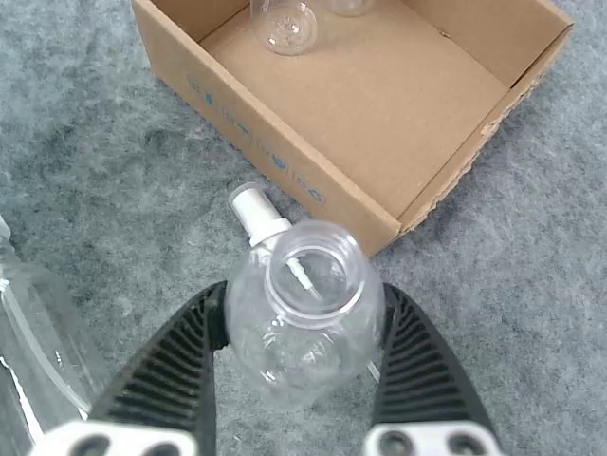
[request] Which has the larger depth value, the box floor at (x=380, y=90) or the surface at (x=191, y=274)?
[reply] the box floor at (x=380, y=90)
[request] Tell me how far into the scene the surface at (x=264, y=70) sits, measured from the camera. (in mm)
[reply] ~244 millimeters
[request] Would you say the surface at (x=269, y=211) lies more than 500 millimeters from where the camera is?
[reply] nope
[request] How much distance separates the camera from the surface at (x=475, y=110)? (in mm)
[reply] ~255 millimeters
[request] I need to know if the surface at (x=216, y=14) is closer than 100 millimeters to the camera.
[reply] nope
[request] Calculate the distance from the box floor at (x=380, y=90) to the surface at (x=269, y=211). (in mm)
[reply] ~103 millimeters
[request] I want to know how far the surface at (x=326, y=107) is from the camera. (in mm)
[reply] ~242 millimeters
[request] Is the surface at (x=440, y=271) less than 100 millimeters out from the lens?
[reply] nope
